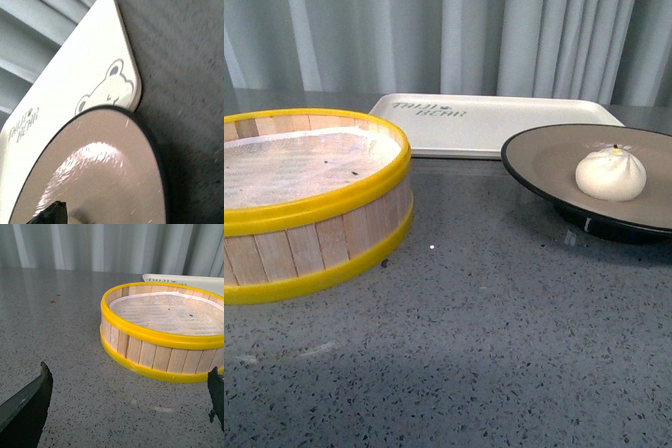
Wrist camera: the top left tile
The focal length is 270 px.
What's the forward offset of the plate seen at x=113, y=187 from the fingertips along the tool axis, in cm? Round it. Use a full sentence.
In the pointing direction, the distance still to close between the jaws and the plate seen at x=113, y=187 is 9 centimeters.
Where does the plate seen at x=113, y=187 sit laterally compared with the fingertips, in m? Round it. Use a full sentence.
The left/right gap between the gripper fingers and the plate seen at x=113, y=187 measures 0.04 meters left.
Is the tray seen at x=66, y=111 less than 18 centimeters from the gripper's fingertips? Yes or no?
No.
